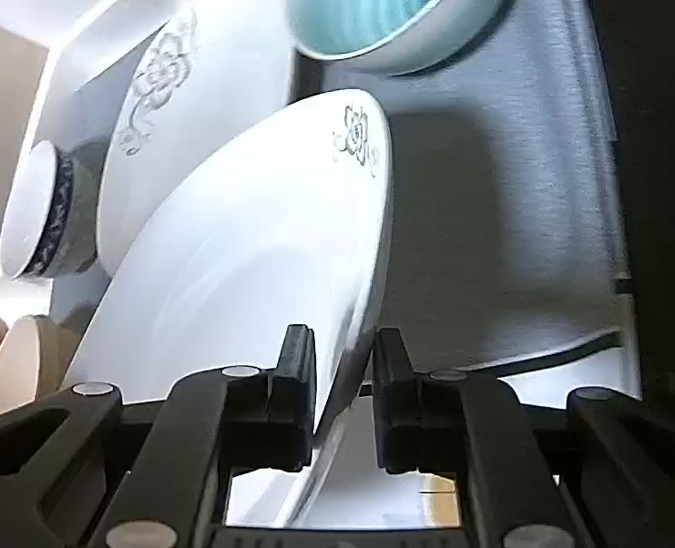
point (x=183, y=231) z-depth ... 24.4 cm.
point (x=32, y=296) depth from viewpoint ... 61.5 cm.
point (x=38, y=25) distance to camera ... 56.2 cm.
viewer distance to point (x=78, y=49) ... 58.1 cm.
